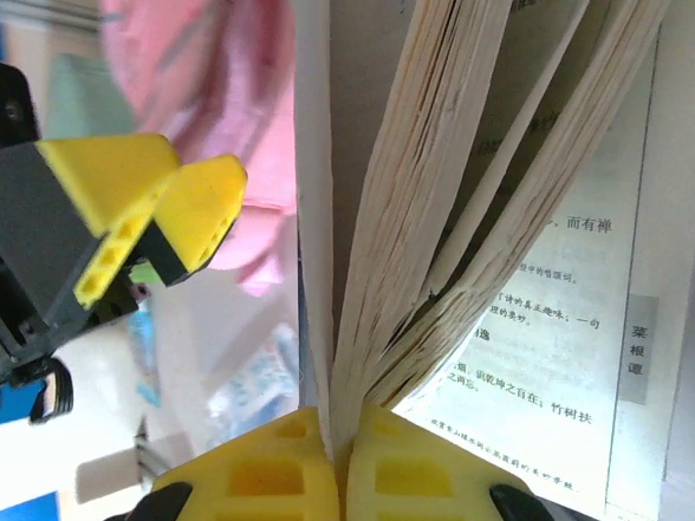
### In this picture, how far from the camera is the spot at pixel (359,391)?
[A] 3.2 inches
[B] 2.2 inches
A

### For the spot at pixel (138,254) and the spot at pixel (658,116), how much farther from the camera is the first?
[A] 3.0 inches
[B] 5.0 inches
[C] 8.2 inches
B

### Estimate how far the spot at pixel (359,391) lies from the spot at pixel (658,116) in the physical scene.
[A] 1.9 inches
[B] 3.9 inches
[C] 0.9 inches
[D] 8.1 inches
B

